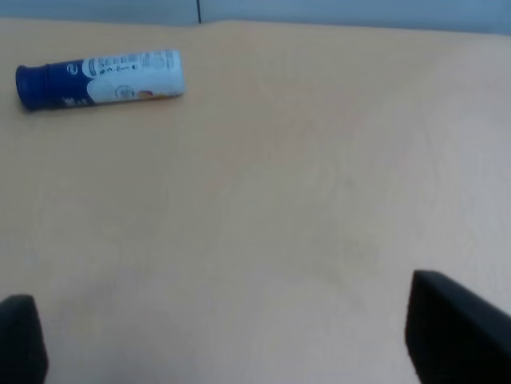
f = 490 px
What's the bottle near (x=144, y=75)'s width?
1.8 in
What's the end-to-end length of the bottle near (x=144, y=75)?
6.8 in
